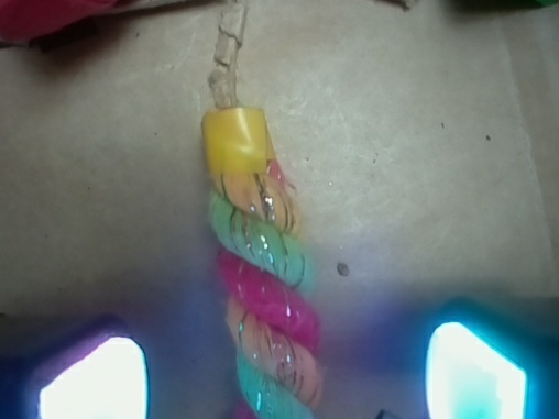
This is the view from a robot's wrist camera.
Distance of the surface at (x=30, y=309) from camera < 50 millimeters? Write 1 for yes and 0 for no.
0
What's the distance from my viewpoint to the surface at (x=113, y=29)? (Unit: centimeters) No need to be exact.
About 7 centimeters.
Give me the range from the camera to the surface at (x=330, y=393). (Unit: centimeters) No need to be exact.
About 8 centimeters.
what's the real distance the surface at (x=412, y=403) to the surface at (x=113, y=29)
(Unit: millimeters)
About 102 millimeters.
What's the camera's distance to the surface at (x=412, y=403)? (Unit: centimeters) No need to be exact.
About 8 centimeters.
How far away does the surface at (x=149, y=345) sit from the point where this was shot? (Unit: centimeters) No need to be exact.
About 7 centimeters.
